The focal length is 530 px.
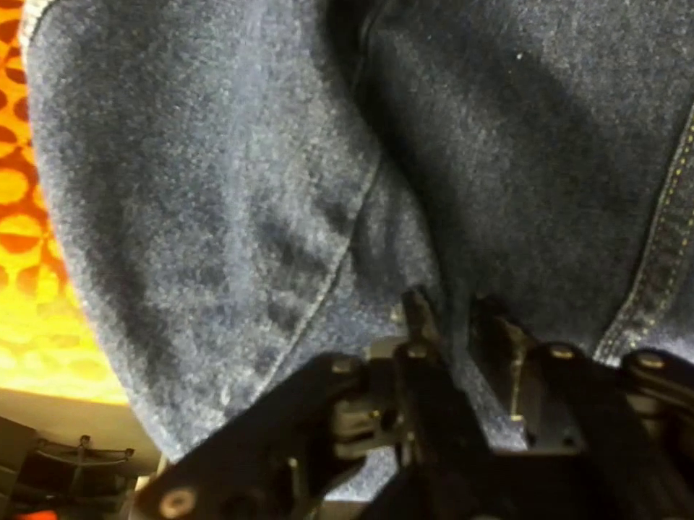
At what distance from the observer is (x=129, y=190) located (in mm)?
153

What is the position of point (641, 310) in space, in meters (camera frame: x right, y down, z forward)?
(0.086, 0.015, 0.155)

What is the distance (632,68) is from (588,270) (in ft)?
0.183

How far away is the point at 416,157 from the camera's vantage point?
152 millimetres

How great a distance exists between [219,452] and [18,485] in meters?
4.778

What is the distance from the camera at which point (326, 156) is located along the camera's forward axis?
0.473 ft

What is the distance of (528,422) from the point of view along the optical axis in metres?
0.129

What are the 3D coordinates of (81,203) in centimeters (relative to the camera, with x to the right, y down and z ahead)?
(-7.4, -1.6, 14.9)

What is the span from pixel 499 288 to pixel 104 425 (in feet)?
14.425

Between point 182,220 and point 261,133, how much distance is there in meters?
0.035

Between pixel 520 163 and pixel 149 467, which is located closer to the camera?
pixel 520 163

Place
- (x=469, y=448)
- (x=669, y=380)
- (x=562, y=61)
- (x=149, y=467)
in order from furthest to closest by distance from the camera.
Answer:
(x=149, y=467)
(x=562, y=61)
(x=669, y=380)
(x=469, y=448)

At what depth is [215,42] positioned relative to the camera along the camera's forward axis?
144 mm

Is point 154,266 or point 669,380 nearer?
point 669,380

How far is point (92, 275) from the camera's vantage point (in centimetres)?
15.3

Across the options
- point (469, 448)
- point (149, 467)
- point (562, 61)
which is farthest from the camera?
point (149, 467)

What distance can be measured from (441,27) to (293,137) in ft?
0.168

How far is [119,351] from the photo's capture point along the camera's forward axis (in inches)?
6.24

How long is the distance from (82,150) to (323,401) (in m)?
0.097

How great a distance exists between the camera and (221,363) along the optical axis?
161mm

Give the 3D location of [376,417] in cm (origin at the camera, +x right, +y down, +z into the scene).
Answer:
(0.7, 3.6, 12.1)

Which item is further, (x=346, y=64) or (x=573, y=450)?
(x=346, y=64)

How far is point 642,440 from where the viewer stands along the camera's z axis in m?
0.089
